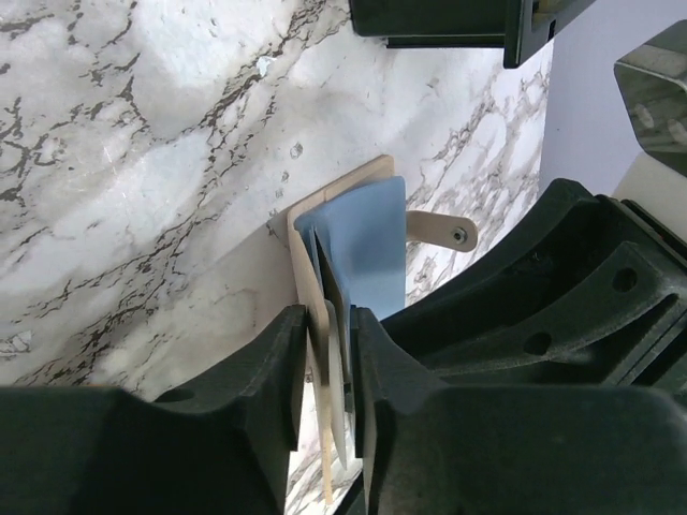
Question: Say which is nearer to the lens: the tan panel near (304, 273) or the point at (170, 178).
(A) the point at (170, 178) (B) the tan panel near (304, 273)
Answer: (A) the point at (170, 178)

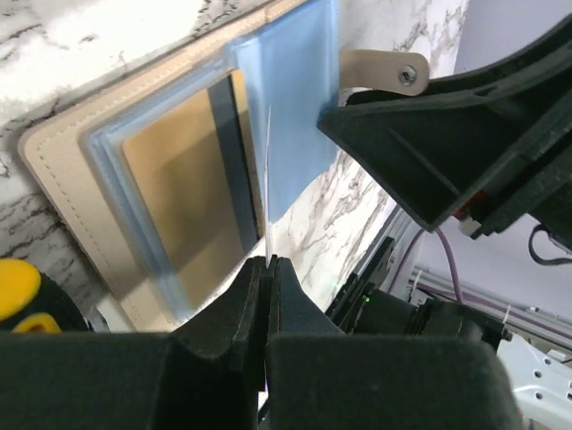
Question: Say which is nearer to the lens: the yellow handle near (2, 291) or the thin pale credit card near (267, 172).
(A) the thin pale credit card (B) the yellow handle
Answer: (B) the yellow handle

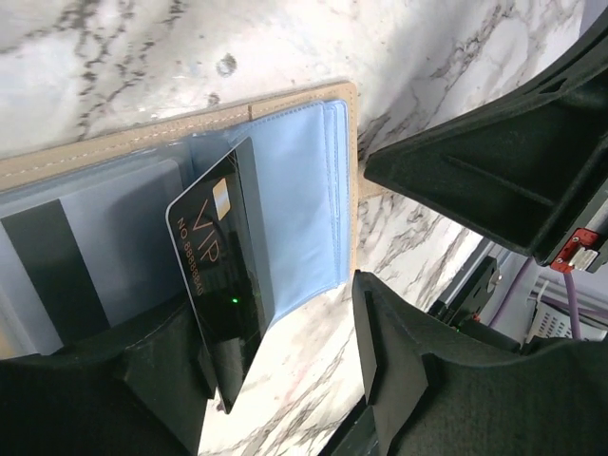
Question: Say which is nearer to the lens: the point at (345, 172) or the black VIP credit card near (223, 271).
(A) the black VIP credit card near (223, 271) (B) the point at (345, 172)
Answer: (A) the black VIP credit card near (223, 271)

